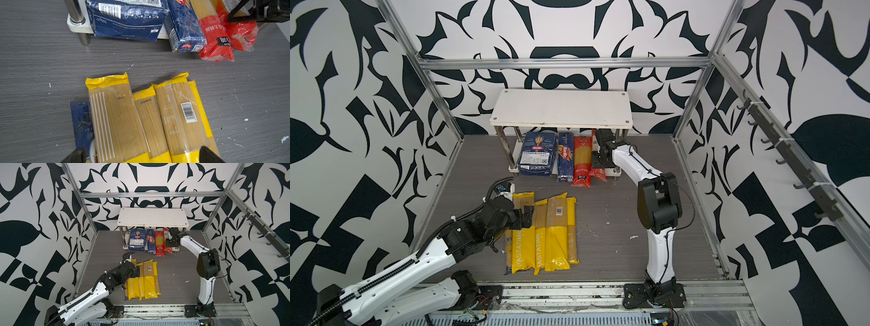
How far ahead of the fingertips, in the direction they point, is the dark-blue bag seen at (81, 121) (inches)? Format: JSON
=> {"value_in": 4.2}
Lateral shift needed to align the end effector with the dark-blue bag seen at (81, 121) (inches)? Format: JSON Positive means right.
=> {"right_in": -4.2}
